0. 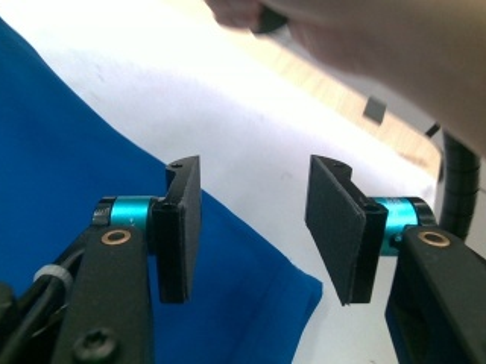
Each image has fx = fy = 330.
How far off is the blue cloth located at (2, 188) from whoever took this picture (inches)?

5.9

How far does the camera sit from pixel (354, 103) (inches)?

13.9

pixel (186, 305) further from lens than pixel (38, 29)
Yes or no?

No.

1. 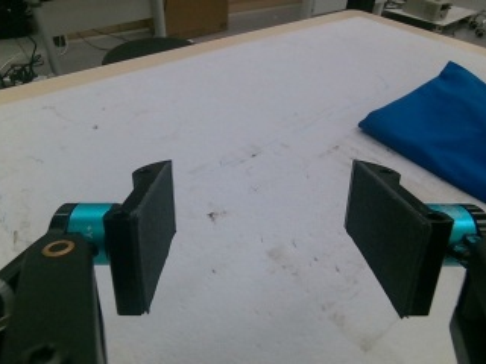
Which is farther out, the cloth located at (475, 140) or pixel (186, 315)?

cloth located at (475, 140)

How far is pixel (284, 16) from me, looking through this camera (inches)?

96.4

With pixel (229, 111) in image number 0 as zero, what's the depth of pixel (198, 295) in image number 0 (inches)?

-4.3

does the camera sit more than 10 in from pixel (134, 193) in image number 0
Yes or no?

No.

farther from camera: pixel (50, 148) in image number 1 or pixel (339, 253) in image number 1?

pixel (50, 148) in image number 1

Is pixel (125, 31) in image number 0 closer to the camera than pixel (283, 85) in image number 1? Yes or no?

Yes.

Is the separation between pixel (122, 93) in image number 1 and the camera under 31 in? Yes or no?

Yes.

